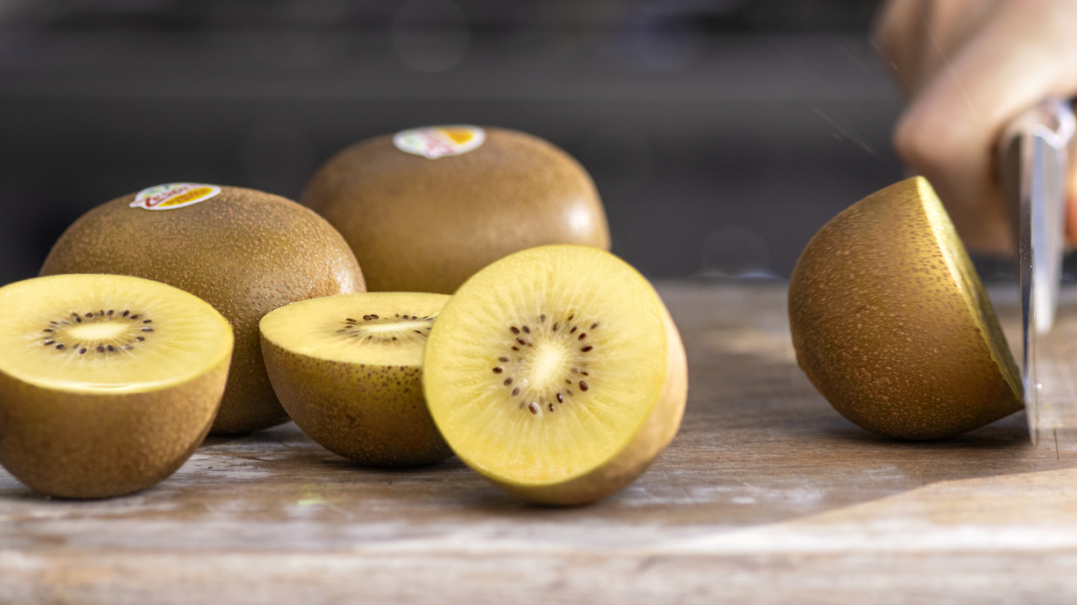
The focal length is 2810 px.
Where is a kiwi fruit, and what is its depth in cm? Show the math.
Position in the image: (216, 268)
Opposite edges: (83, 212), (360, 291)
Size in pixels = √((360 - 83)² + (291 - 212)²) = 288 px
Physical size ≈ 6.3 cm
Distance = focal length × physical size / size in pixels = 2810 × 6.3 / 288 = 61.5 cm
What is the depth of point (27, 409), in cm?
55.8
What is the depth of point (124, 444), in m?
0.56
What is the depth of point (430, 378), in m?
0.57
